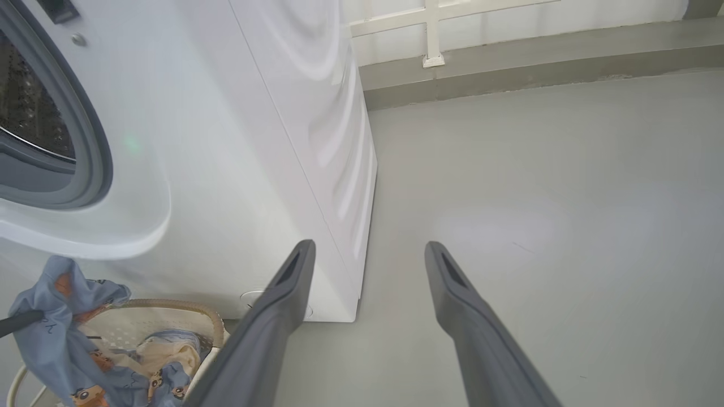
the basket at pixel column 175, row 305 observed depth:
31 cm
d(the grey floor at pixel column 537, row 198, the basket at pixel column 175, row 305):
53 cm
distance from camera to the grey floor at pixel column 537, row 198:
45 cm
pixel column 409, row 269 ↔ pixel column 459, row 26 distance:
65 cm
pixel column 139, row 116 depth from viewpoint:
17 cm
which farther pixel column 193, row 289 vs pixel column 589, row 234:
pixel column 589, row 234
